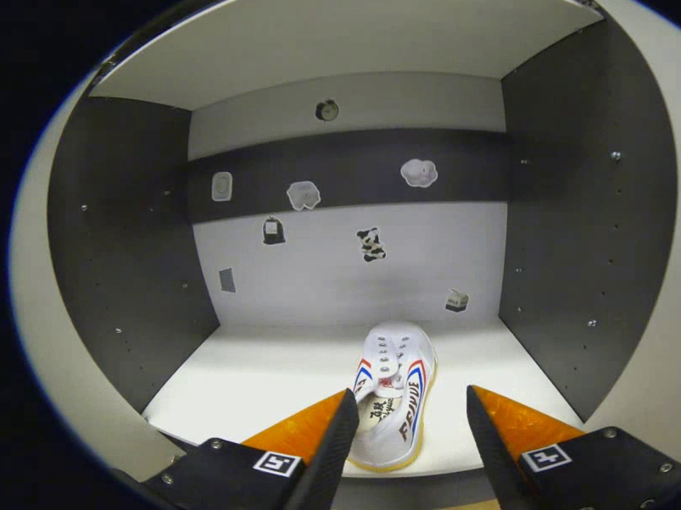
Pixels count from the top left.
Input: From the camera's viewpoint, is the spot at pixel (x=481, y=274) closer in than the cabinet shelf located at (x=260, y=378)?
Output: no
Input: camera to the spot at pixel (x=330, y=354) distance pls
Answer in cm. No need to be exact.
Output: I'd estimate 35cm.
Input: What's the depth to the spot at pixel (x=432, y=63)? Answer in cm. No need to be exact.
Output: It's roughly 26cm from the lens.
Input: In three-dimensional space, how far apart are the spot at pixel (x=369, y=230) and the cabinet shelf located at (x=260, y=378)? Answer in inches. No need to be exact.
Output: Around 11in.
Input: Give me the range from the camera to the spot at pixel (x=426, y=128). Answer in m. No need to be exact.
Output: Looks like 0.31m.
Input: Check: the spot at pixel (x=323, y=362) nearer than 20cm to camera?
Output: no
